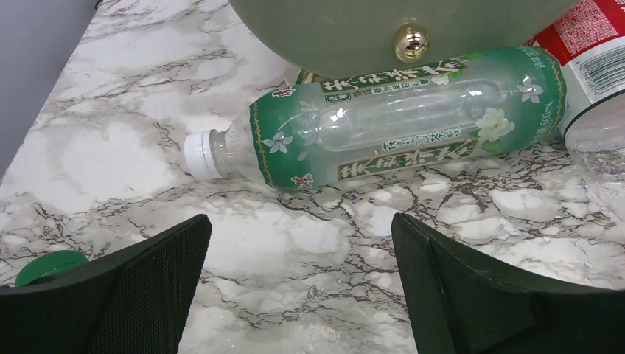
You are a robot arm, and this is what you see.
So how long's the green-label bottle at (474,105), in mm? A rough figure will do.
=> 216 millimeters
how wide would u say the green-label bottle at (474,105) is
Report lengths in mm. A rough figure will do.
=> 58 millimeters
